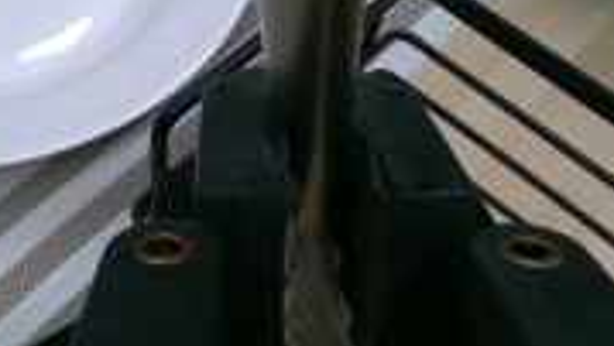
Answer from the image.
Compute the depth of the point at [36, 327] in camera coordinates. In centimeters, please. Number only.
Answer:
23.7
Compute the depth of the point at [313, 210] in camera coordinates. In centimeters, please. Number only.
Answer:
9.4
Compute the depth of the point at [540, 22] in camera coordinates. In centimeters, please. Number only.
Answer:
32.4
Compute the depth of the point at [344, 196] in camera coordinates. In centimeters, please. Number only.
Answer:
9.4
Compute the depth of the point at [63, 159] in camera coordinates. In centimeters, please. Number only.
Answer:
26.5
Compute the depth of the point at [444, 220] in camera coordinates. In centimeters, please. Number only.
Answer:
7.9
